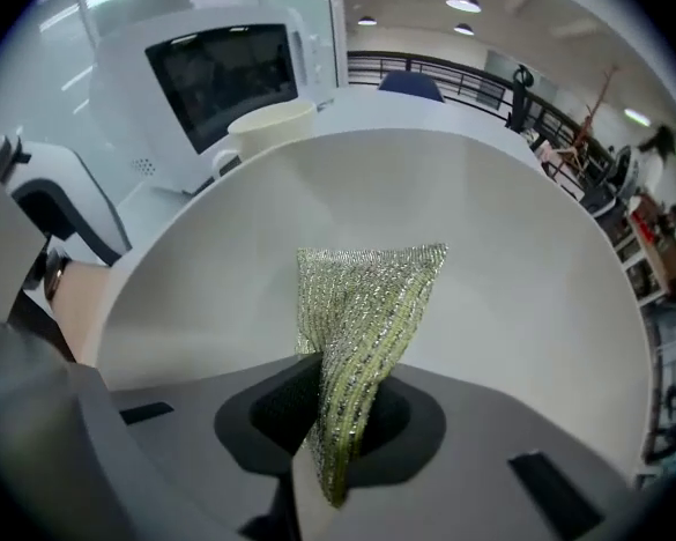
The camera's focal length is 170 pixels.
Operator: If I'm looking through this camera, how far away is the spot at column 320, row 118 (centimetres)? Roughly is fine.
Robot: 35
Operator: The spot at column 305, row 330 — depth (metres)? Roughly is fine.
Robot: 0.11
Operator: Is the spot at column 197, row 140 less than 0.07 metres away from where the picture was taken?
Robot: no
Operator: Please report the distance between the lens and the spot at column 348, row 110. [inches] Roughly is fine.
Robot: 15
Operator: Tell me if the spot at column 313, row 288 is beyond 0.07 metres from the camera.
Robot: yes
